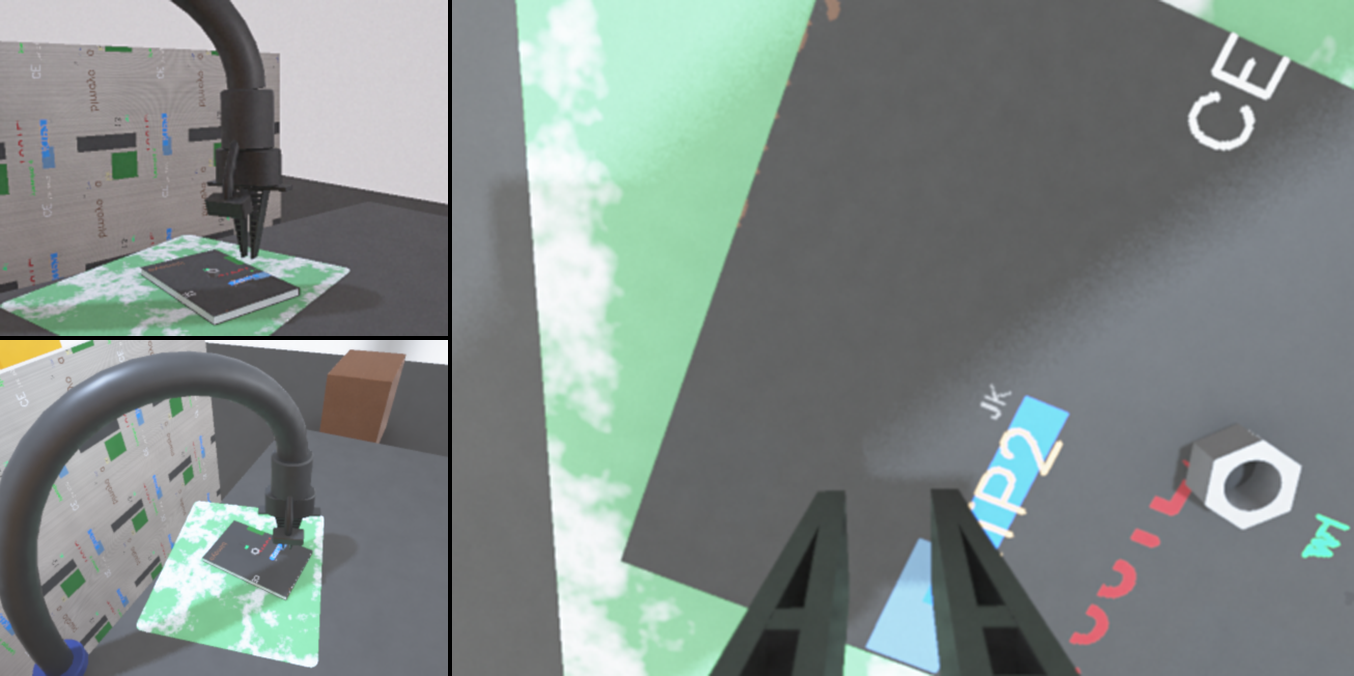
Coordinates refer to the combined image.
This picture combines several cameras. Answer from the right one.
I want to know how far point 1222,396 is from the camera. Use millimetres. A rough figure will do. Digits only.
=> 122
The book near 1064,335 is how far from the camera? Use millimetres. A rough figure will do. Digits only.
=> 118
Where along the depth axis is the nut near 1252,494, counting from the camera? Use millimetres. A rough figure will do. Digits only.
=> 124
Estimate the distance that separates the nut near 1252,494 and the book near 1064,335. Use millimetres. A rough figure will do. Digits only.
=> 50
